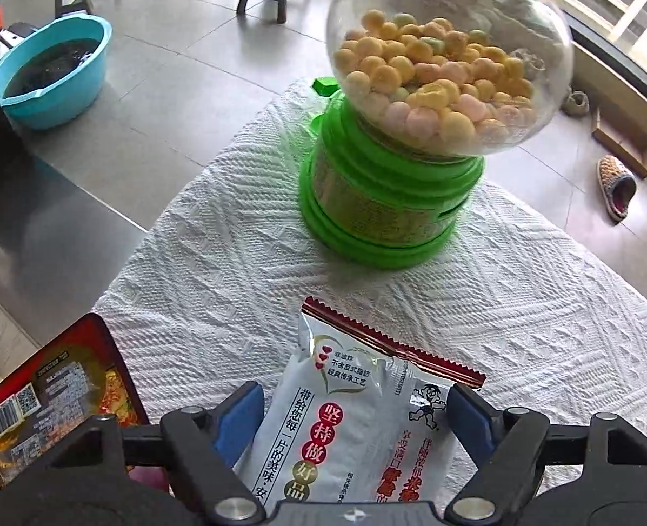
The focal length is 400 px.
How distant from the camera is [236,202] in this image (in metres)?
0.19

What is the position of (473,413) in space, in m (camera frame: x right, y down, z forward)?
(0.042, 0.042, 0.102)

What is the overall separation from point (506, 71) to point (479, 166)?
0.218 feet

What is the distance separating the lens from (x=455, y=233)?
8.25 inches

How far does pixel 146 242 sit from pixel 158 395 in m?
0.07

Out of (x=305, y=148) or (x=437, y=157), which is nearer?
(x=437, y=157)

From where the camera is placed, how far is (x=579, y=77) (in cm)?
120.0

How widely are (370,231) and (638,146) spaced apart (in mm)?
1633

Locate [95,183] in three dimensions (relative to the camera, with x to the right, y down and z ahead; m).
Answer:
(-0.516, -0.187, 0.797)

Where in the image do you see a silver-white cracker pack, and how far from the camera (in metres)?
[349,438], 0.124 metres

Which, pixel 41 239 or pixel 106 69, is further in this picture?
pixel 106 69

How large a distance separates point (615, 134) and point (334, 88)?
1.53m

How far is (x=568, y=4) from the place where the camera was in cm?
111.7

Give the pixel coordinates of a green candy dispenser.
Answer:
(404,146)

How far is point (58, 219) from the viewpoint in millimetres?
738

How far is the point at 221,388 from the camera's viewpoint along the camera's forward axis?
15.8cm

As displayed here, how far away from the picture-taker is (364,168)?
152 millimetres

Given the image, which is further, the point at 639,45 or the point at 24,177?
the point at 639,45

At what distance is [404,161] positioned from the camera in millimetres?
144

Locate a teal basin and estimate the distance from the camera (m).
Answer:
[52,71], 0.846 m
